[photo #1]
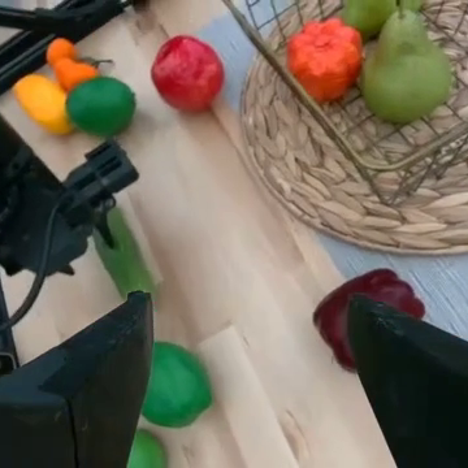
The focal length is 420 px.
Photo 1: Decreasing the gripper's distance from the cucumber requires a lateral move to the left.
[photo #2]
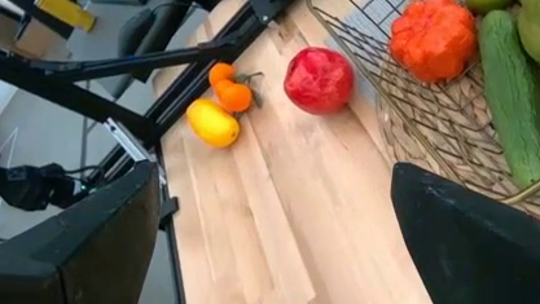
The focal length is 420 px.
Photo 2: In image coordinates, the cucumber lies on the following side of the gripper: right.
